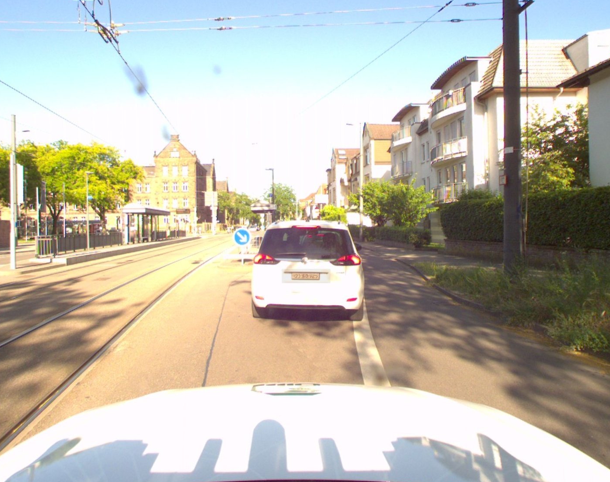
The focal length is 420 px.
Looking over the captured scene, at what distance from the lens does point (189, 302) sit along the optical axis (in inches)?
336

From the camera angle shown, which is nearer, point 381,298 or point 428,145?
point 381,298

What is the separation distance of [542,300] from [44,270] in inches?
628

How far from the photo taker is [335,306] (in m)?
6.32

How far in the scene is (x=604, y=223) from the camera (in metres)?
10.5

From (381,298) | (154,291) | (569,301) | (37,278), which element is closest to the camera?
(569,301)

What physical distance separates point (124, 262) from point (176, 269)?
188 inches

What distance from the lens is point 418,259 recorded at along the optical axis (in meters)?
17.7

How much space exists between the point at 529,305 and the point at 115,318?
662 cm

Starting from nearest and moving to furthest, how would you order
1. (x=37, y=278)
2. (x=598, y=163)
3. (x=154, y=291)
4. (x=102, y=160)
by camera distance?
1. (x=154, y=291)
2. (x=37, y=278)
3. (x=598, y=163)
4. (x=102, y=160)

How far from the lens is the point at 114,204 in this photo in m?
54.4

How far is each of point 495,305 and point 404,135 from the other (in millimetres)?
35037

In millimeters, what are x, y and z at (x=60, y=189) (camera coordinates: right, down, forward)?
(-30284, -6299, 50128)

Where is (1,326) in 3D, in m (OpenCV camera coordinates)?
(-4.82, 1.33, 6.47)

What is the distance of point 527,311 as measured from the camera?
21.4 feet

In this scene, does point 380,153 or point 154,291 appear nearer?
point 154,291

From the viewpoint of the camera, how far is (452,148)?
88.1 feet

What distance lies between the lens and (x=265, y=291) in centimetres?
644

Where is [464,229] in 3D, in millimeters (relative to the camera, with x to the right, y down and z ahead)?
(6459, -480, 17697)

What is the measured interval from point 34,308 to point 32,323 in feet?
5.01

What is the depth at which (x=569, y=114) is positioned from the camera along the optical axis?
2421 cm

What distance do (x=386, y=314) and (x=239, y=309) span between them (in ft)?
8.55

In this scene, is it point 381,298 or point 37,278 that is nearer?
point 381,298
